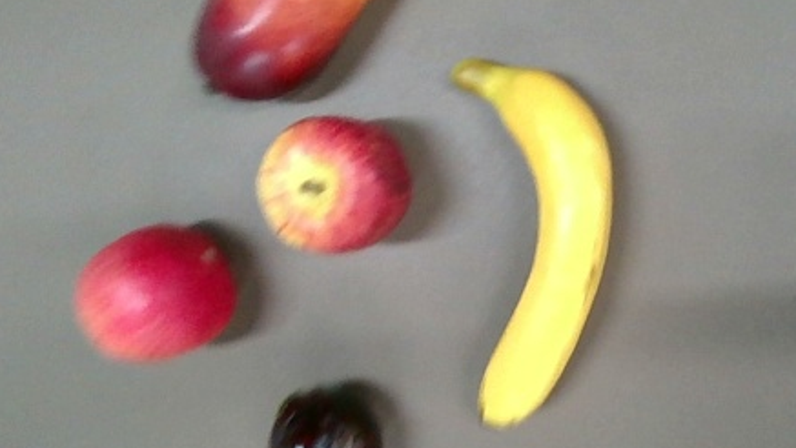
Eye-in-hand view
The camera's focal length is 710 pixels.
Measured in 3D, the distance from the banana at pixel <558, 133> to the streaked red apple at pixel <332, 177> is 10.8 cm.
A gripper closing on the streaked red apple at pixel <332, 177> needs an opening of about 7.3 cm.
To grasp the plain pinkish-red round fruit at pixel <157, 292>, the gripper must open about 8.2 cm.
